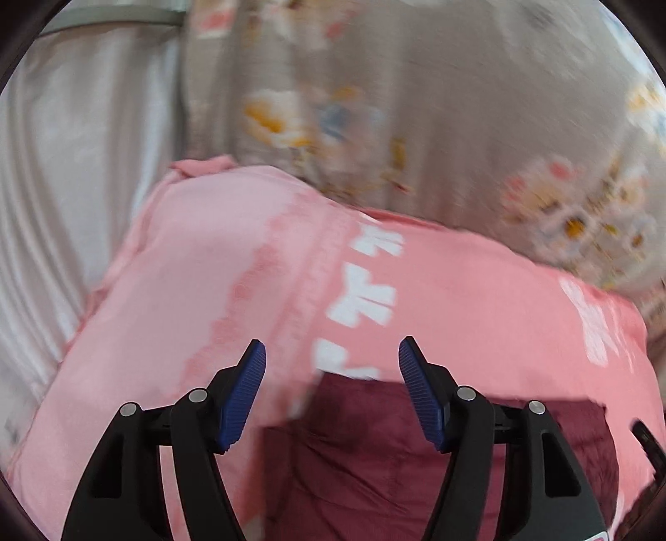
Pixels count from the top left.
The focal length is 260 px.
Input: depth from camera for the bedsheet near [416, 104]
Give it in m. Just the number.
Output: 0.340
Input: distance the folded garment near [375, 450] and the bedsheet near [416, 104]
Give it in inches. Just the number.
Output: 19.1
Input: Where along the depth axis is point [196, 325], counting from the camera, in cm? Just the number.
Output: 29.1
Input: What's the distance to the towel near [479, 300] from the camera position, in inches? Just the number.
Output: 16.0
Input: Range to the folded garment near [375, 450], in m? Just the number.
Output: 0.211
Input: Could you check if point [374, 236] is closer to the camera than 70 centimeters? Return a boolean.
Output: True
